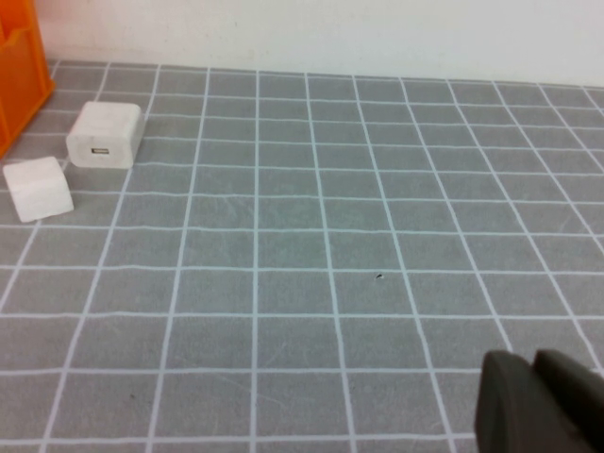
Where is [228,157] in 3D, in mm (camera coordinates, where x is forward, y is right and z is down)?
(449, -56, -64)

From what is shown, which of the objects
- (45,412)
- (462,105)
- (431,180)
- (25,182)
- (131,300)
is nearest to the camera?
(45,412)

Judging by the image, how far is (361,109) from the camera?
0.521 m

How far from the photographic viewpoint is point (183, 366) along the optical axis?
0.301 metres

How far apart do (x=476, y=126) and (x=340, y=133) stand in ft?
0.410

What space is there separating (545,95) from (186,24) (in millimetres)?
353

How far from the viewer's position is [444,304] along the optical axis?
0.349m

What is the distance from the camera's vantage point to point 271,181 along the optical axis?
42.9cm

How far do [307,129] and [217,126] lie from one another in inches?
2.98

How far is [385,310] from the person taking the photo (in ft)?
1.120

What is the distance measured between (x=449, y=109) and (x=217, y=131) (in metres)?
0.217

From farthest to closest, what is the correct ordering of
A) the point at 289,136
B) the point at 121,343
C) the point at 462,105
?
the point at 462,105
the point at 289,136
the point at 121,343

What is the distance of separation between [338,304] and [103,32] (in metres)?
0.368

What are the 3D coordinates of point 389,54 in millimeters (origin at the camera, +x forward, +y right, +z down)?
(563, 87, -181)

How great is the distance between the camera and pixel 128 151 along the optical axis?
42.0 centimetres

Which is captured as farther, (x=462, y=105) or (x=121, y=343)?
(x=462, y=105)

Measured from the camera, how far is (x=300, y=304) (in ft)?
1.113

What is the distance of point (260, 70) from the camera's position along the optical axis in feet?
1.851

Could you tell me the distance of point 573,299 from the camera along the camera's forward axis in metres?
0.361

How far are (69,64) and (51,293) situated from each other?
0.968 ft

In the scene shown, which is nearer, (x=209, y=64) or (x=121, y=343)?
(x=121, y=343)

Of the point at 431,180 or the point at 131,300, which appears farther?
the point at 431,180

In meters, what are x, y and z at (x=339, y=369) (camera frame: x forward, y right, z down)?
(0.307, 0.021, 0.070)
